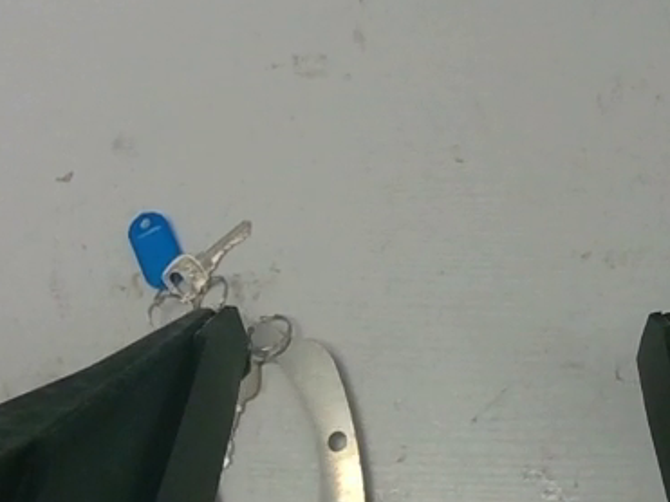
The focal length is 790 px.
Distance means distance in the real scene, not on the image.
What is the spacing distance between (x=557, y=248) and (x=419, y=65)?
0.141m

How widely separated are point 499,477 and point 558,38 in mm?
237

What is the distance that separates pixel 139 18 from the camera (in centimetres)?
53.5

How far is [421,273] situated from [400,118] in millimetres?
96

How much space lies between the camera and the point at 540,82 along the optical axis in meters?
0.408

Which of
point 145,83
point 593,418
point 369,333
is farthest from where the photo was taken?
point 145,83

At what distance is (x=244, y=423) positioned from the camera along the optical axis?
0.381 m

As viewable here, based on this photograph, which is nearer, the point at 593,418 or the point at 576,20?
the point at 593,418

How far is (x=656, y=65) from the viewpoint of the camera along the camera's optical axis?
0.388m

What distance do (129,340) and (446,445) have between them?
178 mm

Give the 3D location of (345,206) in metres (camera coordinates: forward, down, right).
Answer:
(0.416, -0.023, 0.007)

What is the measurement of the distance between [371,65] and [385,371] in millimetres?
184

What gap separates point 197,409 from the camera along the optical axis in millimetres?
135

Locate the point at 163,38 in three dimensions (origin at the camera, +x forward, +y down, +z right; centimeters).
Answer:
(51.9, -13.6, -10.7)

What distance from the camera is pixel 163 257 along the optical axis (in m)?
0.437

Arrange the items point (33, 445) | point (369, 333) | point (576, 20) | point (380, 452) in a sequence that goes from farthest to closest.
1. point (576, 20)
2. point (369, 333)
3. point (380, 452)
4. point (33, 445)

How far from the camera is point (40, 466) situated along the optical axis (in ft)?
0.281

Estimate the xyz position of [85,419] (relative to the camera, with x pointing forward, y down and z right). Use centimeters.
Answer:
(9.6, 1.9, -2.8)

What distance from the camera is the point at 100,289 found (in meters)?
0.445

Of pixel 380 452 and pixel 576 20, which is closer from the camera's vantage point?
pixel 380 452

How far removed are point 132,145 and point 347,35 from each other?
0.143 m

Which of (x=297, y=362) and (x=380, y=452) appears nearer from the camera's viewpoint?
(x=380, y=452)

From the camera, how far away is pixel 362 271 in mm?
395
